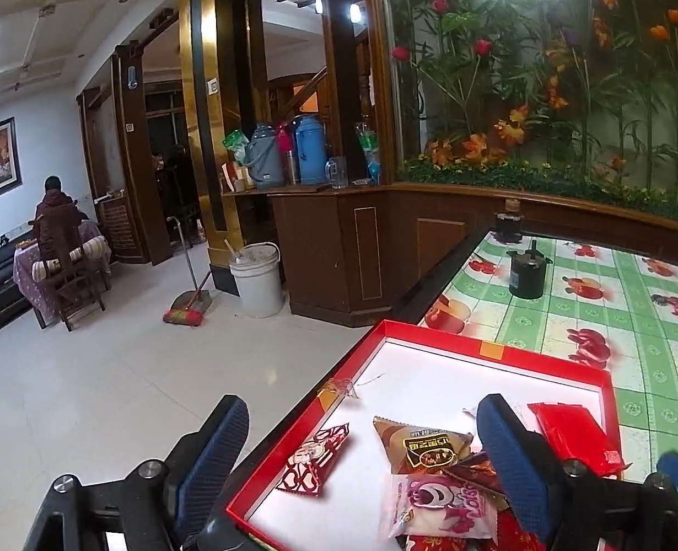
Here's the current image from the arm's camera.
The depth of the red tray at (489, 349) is 32 cm.
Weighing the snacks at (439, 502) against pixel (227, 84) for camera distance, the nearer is the snacks at (439, 502).
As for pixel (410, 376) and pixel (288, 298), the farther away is pixel (288, 298).
